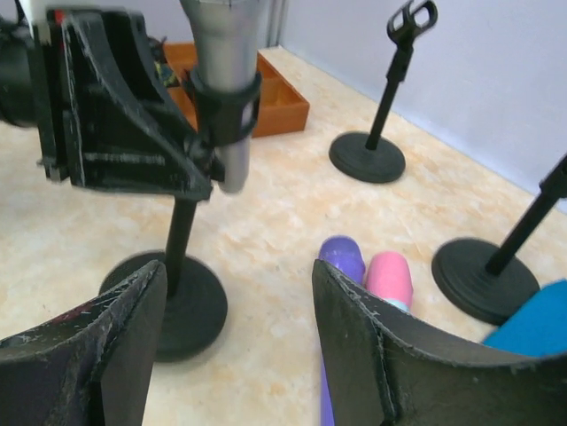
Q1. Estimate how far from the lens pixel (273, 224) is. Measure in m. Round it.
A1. 0.46 meters

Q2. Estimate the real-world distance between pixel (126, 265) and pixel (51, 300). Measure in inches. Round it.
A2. 3 inches

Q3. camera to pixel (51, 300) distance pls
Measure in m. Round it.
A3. 0.34 meters

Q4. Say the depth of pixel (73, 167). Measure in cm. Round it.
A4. 22 centimeters

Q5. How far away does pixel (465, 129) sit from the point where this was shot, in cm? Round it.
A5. 67 centimeters

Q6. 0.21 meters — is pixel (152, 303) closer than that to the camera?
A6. yes

